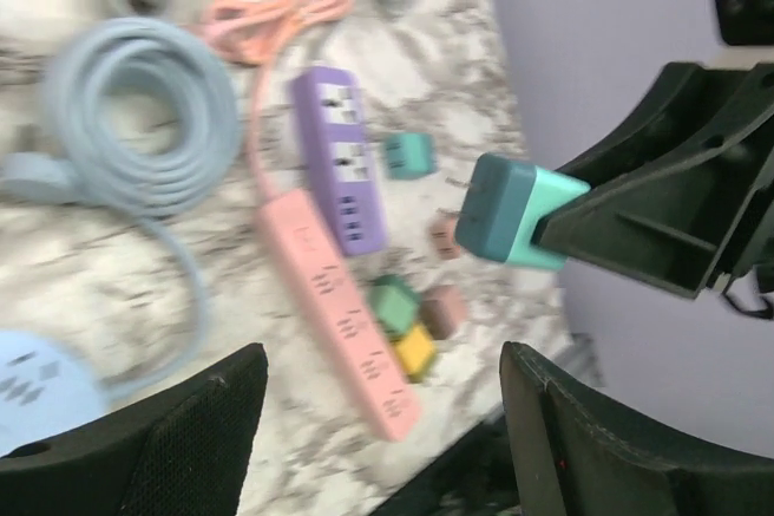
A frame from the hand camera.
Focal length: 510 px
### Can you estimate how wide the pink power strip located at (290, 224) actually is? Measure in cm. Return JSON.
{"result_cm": 4.7}

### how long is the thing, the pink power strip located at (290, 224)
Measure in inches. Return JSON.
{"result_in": 9.0}

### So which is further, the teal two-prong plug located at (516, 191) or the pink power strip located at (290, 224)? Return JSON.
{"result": "pink power strip"}

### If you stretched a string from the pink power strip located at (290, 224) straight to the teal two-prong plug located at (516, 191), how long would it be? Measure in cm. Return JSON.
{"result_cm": 22.7}

